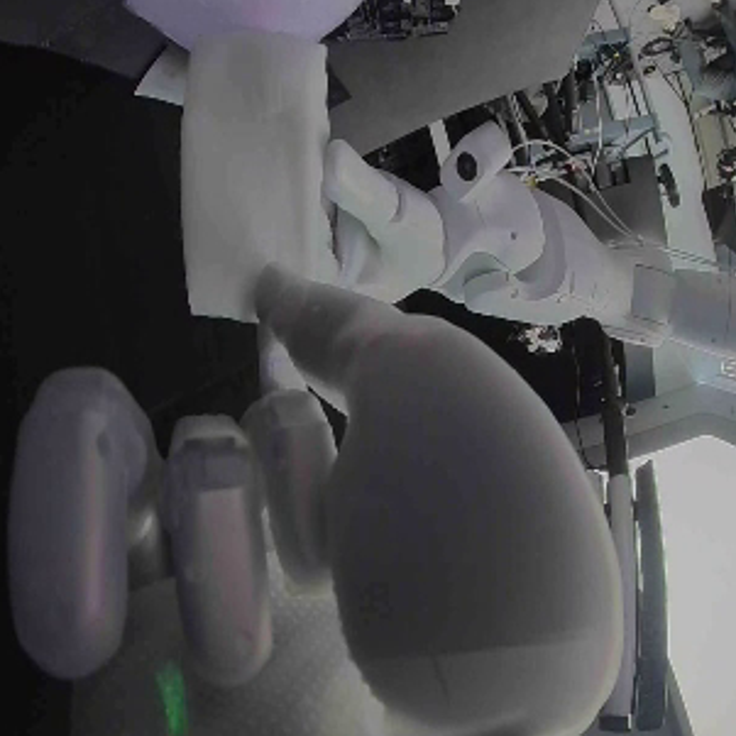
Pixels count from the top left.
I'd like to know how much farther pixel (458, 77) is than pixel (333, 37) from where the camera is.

16.8 cm.

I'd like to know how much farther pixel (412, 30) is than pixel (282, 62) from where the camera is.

16.7 cm.

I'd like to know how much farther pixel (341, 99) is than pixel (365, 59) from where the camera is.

6.3 cm.

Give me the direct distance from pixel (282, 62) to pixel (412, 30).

26.9 cm.

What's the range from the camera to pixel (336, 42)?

34.3 cm.

